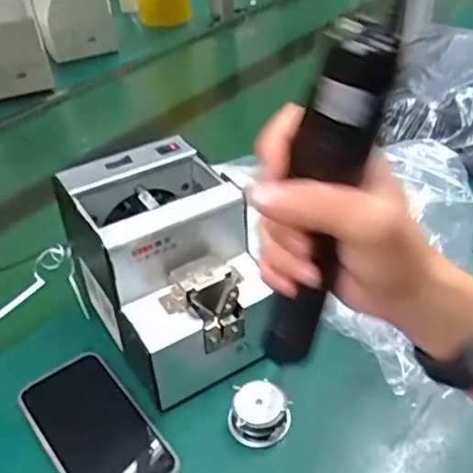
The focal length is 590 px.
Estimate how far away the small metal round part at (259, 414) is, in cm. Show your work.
Opposite edges: (258, 379), (258, 449)
Actual size across the view ≈ 5.7 cm
Size in the image = 449 − 379 = 70 px
Depth = focal length × actual size ÷ size in the image = 590 × 5.7 ÷ 70 = 48.0 cm
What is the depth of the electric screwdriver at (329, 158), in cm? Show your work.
Opposite edges: (371, 19), (270, 359)
Actual size across the view ≈ 18.7 cm
Size in the image = √((371 − 270)² + (359 − 19)²) = 355 px
Depth = focal length × actual size ÷ size in the image = 590 × 18.7 ÷ 355 = 31.1 cm
